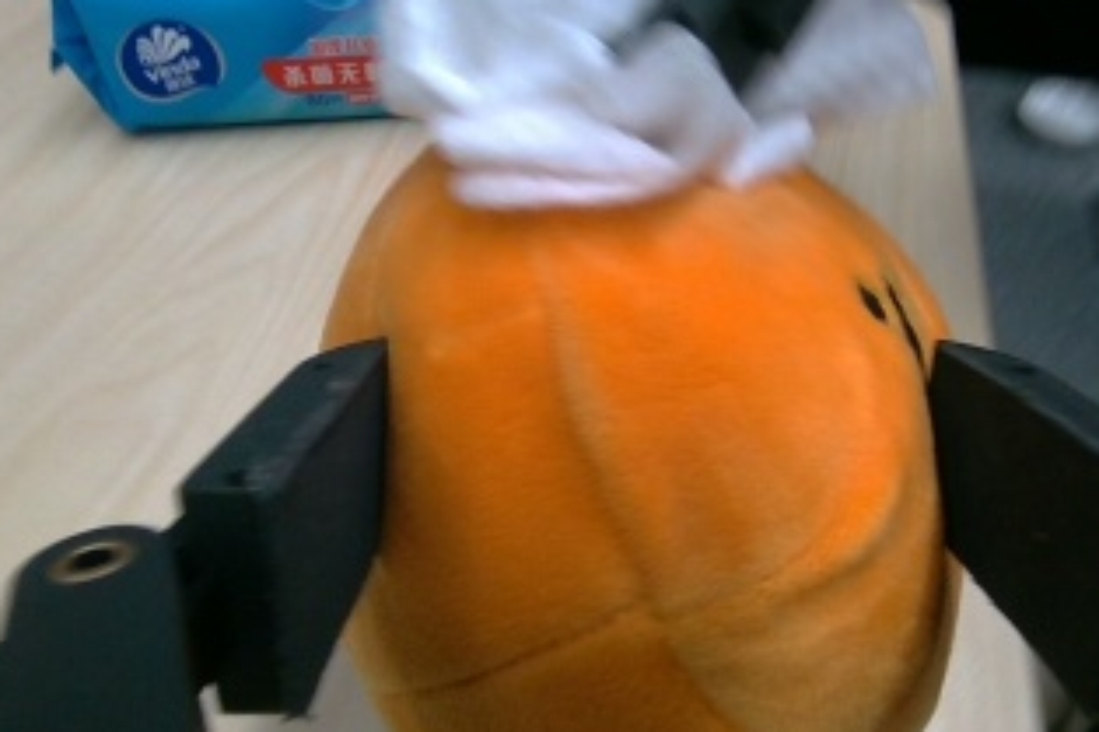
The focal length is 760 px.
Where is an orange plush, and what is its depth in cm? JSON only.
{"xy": [659, 586], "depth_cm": 6.8}
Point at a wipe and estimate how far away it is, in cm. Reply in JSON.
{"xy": [579, 106], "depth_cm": 9.1}
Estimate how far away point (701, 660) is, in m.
0.068
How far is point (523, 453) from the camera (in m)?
0.074
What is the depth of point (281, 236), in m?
0.259
